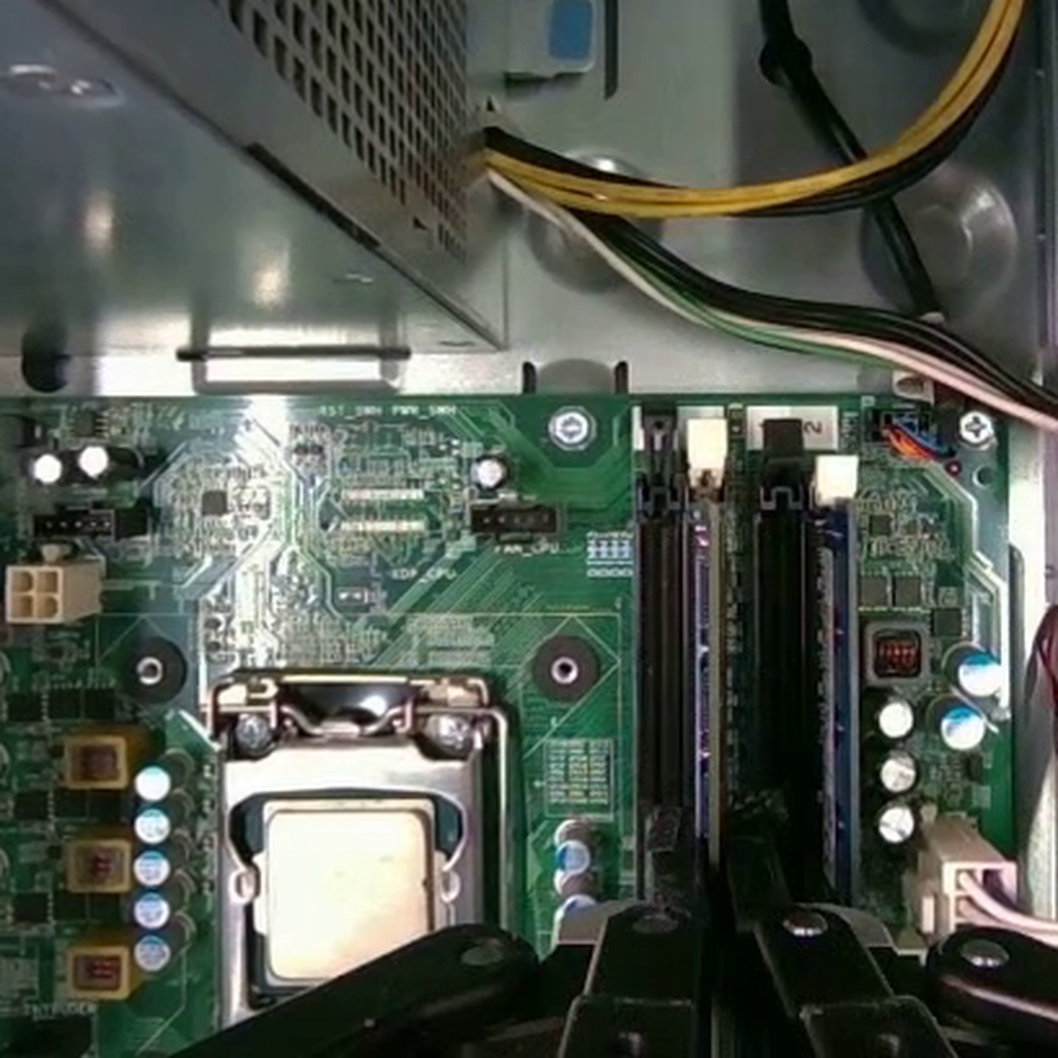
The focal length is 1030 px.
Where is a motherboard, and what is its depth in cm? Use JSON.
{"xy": [221, 697], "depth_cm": 18.0}
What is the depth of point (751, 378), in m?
0.192
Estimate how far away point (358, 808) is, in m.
0.178
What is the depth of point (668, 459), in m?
0.179
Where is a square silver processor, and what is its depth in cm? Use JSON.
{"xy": [347, 865], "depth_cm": 17.7}
